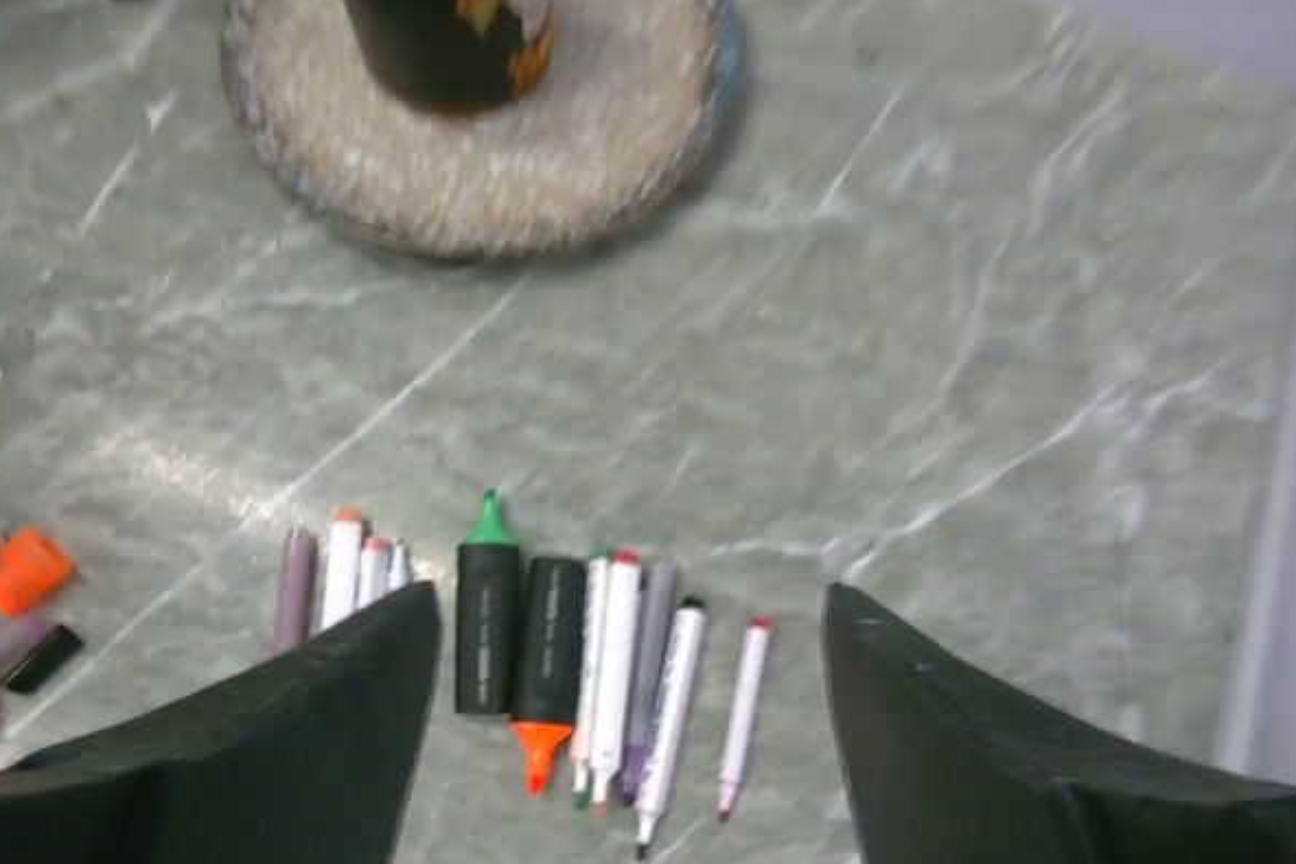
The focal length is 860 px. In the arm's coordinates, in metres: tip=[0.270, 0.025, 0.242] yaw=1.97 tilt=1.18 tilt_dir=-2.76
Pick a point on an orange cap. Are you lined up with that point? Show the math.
Orange cap: at (25, 567)
Spot straight below the gripper: (620, 701)
Gap right in the picture ≈ -0.254 m
Gap up in the picture ≈ 0.052 m
Picture right, in the arm's axes = (cos(yaw), sin(yaw)) = (cos(1.97), sin(1.97)) = (-0.389, 0.921)
Picture up, in the arm's axes = (-sin(yaw), cos(yaw)) = (-0.921, -0.389)
Move = gap right * picture right + gap up * picture up = -0.254 * (-0.389, 0.921) + 0.052 * (-0.921, -0.389) = (0.051, -0.254) m
New position = tip + move = (0.270, 0.025) + (0.051, -0.254) = (0.321, -0.229) m
Distance to move = sqrt(0.051^2 + (-0.254)^2) = 0.259 m
Lined up (within 0.02 m)? 0.259 >= 0.02, so no
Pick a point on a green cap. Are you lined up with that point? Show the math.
Green cap: at (493, 534)
Spot straight below the gripper: (620, 701)
Gap right in the picture ≈ -0.058 m
Gap up in the picture ≈ 0.072 m
Picture right, in the arm's axes = (cos(yaw), sin(yaw)) = (cos(1.97), sin(1.97)) = (-0.389, 0.921)
Picture up, in the arm's axes = (-sin(yaw), cos(yaw)) = (-0.921, -0.389)
Move = gap right * picture right + gap up * picture up = -0.058 * (-0.389, 0.921) + 0.072 * (-0.921, -0.389) = (-0.044, -0.081) m
New position = tip + move = (0.270, 0.025) + (-0.044, -0.081) = (0.226, -0.056) m
Distance to move = sqrt((-0.044)^2 + (-0.081)^2) = 0.092 m
Lined up (within 0.02 m)? 0.092 >= 0.02, so no
